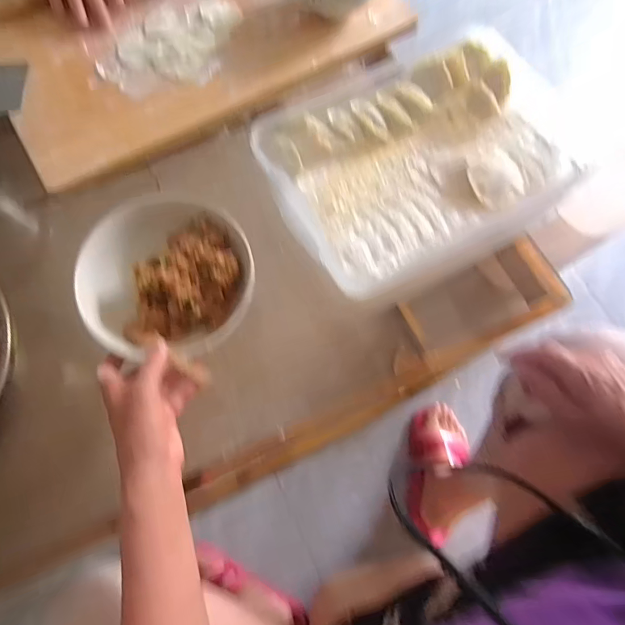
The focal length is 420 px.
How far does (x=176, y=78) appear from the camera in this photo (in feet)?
1.934

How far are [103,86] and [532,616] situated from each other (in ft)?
2.388

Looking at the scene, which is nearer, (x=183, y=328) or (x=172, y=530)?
(x=172, y=530)

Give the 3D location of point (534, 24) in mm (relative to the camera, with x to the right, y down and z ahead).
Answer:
(659, -857, 1411)

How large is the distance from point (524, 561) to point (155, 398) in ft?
1.156

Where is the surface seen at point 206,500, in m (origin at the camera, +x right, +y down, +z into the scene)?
(-0.206, 0.369, 0.765)

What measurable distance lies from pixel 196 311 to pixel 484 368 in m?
0.752

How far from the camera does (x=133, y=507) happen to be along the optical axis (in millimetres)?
295

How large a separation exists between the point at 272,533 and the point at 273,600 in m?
0.117

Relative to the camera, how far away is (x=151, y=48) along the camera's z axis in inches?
23.67

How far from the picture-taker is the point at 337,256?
429 millimetres

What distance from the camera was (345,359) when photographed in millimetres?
880

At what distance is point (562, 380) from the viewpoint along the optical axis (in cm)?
39.3

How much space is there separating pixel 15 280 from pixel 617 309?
1210 millimetres

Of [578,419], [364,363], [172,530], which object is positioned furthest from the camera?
[364,363]

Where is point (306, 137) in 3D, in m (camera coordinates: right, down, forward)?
(-0.009, -0.182, 0.462)

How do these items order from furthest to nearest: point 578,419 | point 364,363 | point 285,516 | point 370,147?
1. point 364,363
2. point 285,516
3. point 370,147
4. point 578,419

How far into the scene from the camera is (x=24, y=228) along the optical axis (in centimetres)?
59.4

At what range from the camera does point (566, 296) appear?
1.768 ft

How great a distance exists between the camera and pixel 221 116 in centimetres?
58.6

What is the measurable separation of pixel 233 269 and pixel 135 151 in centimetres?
26.2

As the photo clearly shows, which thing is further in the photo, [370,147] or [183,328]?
[370,147]
